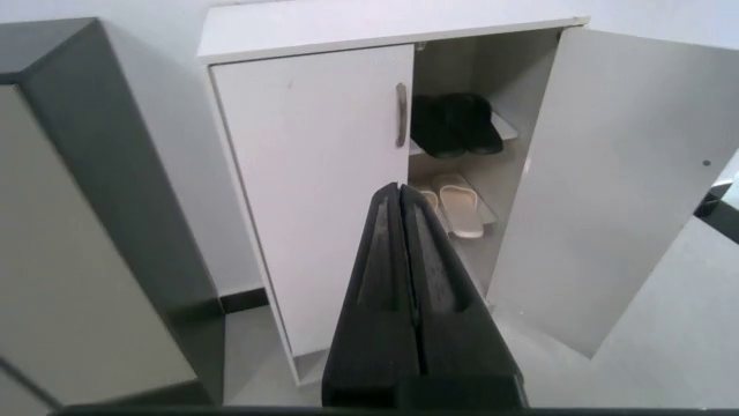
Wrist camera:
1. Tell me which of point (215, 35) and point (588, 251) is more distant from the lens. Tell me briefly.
Point (588, 251).
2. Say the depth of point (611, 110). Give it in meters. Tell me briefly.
Roughly 0.497 meters from the viewpoint.
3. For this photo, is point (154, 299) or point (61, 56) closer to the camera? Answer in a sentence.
The closer one is point (61, 56).
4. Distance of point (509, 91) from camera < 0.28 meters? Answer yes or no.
no
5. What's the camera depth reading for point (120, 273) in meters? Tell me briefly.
Around 0.525 meters.
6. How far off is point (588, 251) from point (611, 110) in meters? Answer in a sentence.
My estimate is 0.235 meters.
